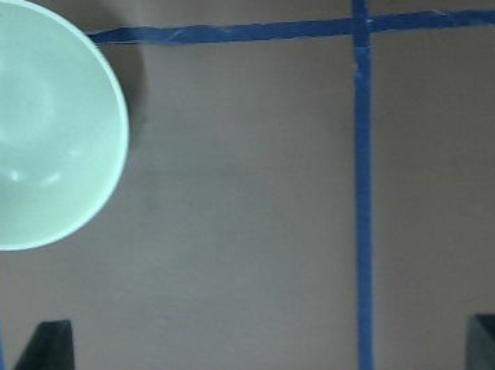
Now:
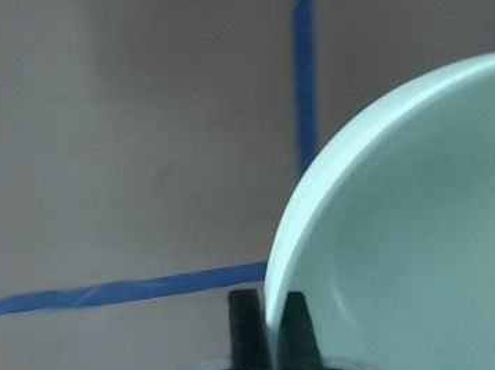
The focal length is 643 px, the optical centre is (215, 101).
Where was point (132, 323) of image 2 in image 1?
[209, 61]
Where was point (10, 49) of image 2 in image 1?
out of view
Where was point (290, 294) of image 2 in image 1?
on the gripper
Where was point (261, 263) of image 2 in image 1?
[315, 20]
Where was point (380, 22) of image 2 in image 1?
out of view
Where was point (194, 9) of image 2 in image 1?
out of view
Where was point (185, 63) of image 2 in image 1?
out of view
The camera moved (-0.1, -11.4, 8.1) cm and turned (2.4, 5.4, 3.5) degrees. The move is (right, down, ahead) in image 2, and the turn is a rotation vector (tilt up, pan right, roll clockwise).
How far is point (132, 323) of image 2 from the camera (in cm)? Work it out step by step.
Match in image 1: (209, 61)
Lens distortion: small
Corrected for the turn = (209, 61) rotated by (-2.4, -5.4, -3.5) degrees = (147, 90)
Disparity in y = 90 - 323 = -233 px
Pixels from centre = 90 - 101 = -11 px
Depth = (focal length * move down - pixels from centre * move ahead) / disparity = (643 * (-11.4) - (-11) * 8.1) / (-233) = (-7330.2 - (-89.1)) / (-233) = -7241.1 / (-233) = 31.1 cm
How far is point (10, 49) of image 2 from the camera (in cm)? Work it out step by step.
Match in image 1: out of view, so can't triangulate
Depth by eye ~ 28.5 cm
